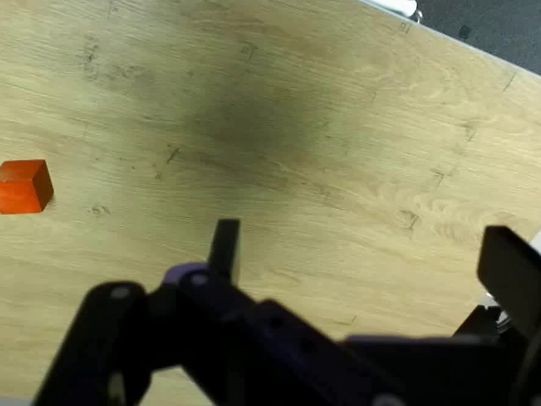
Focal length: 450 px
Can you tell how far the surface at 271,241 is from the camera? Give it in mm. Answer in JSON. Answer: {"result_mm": 536}
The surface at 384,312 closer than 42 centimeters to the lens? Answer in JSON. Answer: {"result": false}
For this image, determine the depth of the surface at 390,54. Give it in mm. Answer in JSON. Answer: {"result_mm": 430}
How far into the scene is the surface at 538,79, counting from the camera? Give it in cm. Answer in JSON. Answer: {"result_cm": 46.5}
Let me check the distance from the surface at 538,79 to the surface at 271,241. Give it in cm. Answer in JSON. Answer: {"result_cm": 33.4}
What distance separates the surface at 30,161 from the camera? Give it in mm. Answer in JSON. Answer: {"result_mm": 440}
